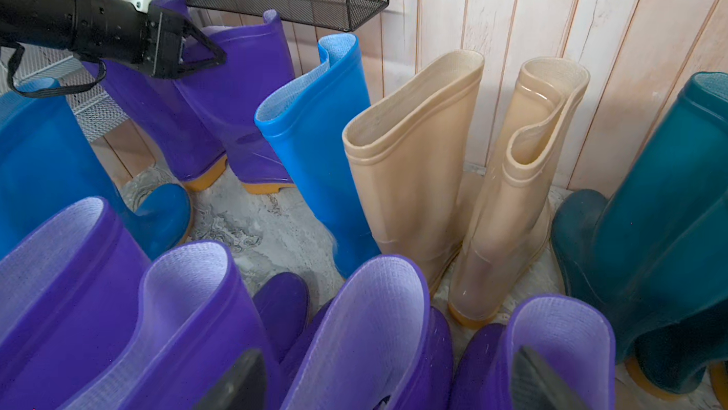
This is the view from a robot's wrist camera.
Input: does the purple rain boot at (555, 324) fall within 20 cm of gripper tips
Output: Yes.
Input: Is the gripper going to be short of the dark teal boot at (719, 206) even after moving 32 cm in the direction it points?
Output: No.
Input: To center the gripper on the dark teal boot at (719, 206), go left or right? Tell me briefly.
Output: Going by the photo, right.
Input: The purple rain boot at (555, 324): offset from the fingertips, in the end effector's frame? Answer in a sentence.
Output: It's 7.5 cm to the right, 4.1 cm down and 5.0 cm forward.
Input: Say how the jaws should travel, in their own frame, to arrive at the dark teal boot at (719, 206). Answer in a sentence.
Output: Using the gripper's own axes, the move from the fingertips to the dark teal boot at (719, 206) is 21.3 cm to the right, 3.1 cm down and 12.9 cm forward.
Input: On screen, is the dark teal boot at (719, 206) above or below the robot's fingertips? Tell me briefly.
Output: In the image, the dark teal boot at (719, 206) is above the robot's fingertips.
